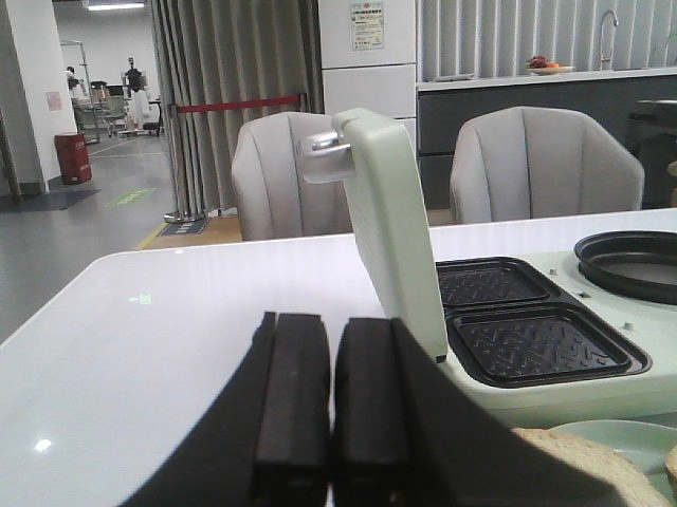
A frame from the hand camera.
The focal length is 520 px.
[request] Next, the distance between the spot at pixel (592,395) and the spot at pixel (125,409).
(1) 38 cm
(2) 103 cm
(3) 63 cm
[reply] 1
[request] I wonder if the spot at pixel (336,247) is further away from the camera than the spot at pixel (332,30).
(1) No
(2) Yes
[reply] 1
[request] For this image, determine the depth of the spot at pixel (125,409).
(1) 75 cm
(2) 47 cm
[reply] 2
